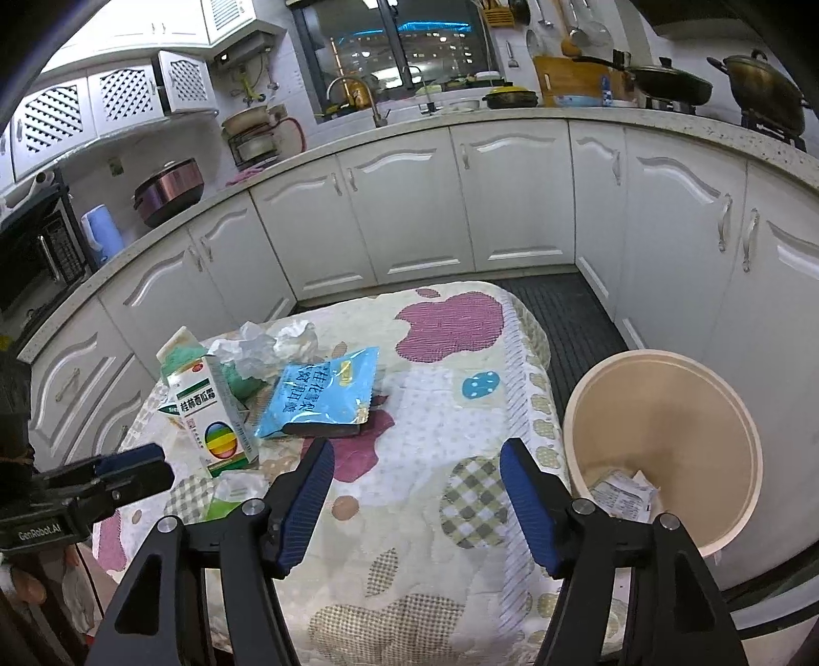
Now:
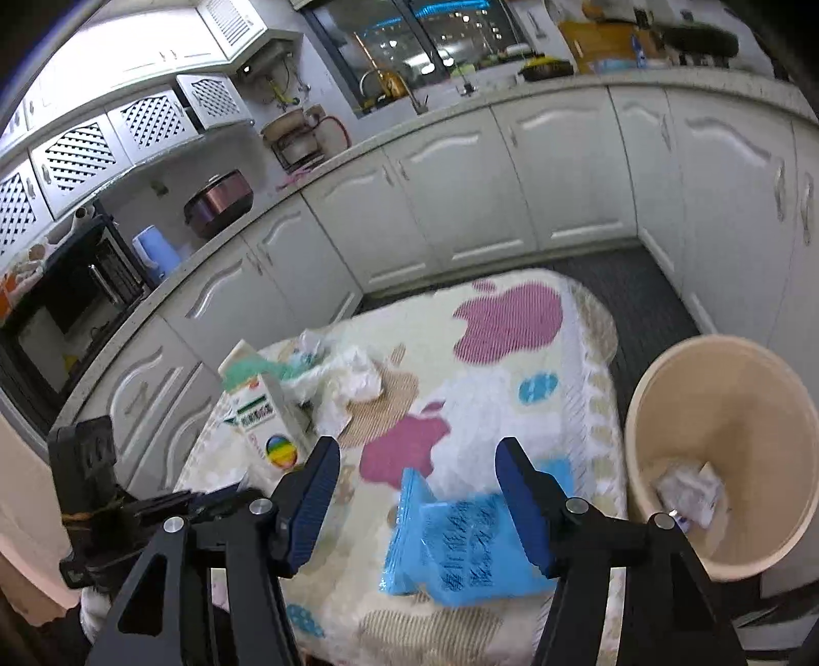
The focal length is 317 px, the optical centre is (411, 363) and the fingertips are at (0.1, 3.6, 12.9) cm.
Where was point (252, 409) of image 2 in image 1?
[192, 393]
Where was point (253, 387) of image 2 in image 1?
[196, 370]
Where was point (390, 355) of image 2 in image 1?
[332, 351]
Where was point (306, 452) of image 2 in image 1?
[246, 442]
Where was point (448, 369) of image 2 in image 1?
[391, 365]
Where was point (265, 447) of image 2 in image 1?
[204, 435]
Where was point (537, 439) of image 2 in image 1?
[481, 431]
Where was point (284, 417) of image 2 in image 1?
[225, 404]
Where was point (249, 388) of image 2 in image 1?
[192, 370]
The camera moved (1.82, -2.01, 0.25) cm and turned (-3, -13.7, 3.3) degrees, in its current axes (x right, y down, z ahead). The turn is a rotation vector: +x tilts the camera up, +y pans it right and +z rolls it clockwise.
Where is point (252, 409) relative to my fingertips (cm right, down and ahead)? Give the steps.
In image 1: (192, 393)
Lens distortion: too large to triangulate
Depth by eye ~ 26.9 cm
Right of the camera ~ -15.0 cm
Down from the camera ~ 4.3 cm
From the fingertips = (right, down, depth) - fingertips = (-15.0, 4.3, 26.9) - (0.1, 3.6, 12.9) = (-15.1, 0.7, 14.0) cm
Would closing now pinch that exact spot? no
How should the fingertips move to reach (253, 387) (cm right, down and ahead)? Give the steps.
In image 1: (196, 370)
Lens distortion: too large to triangulate
Depth by eye ~ 26.7 cm
Right of the camera ~ -14.7 cm
Down from the camera ~ 2.2 cm
From the fingertips = (right, down, depth) - fingertips = (-14.7, 2.2, 26.7) - (0.1, 3.6, 12.9) = (-14.8, -1.4, 13.8) cm
Would closing now pinch that exact spot? no
